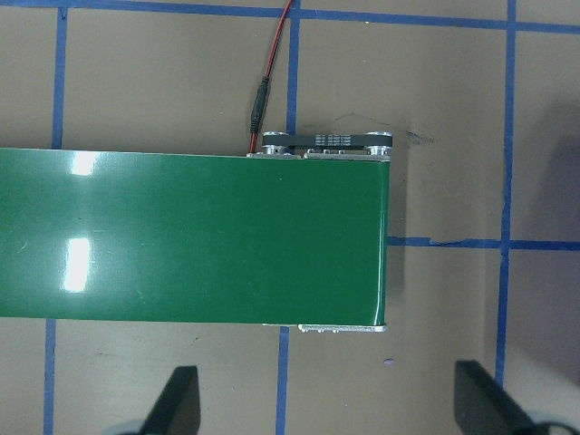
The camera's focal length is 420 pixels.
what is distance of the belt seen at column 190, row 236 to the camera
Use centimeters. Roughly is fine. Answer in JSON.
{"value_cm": 38}
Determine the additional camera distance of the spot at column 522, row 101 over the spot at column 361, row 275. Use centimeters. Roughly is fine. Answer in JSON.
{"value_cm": 8}
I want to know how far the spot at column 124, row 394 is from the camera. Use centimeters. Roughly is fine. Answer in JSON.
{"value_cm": 44}
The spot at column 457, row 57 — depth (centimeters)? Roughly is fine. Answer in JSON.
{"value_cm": 45}
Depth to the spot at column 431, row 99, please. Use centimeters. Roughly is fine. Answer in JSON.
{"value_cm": 45}
